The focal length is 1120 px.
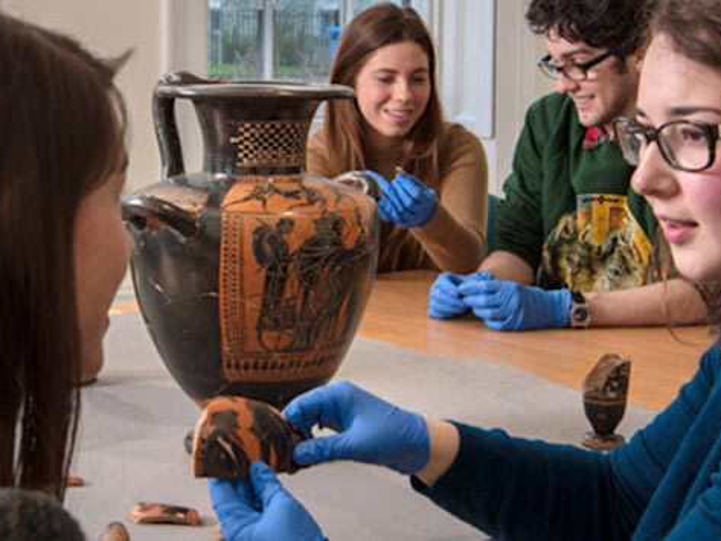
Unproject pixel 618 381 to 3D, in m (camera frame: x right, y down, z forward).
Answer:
(0.33, 0.14, 1.43)

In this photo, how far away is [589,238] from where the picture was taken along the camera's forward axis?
246cm

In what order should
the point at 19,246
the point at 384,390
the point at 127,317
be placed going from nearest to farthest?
the point at 19,246, the point at 384,390, the point at 127,317

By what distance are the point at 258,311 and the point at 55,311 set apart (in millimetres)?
569

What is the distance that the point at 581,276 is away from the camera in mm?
2427

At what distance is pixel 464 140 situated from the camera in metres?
2.87

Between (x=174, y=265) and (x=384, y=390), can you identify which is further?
(x=384, y=390)

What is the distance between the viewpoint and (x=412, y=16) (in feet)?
9.21

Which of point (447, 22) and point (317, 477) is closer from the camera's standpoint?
point (317, 477)

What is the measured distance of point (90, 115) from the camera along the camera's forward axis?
0.82 m

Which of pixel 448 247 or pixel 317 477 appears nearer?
pixel 317 477

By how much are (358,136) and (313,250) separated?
1.47 m

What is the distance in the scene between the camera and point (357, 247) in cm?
140

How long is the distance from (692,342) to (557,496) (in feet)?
2.58

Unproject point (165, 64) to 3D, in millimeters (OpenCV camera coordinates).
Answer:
(-630, -664, 3601)

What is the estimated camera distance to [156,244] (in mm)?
1378

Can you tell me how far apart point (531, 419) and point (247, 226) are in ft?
1.63

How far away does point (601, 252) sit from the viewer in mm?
2417

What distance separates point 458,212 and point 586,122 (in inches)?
17.9

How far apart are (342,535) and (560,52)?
1453mm

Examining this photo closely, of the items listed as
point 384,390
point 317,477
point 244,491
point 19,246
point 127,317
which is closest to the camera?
point 19,246

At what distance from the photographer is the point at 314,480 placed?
52.4 inches

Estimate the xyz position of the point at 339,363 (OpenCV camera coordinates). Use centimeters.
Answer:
(-3, 12, 147)
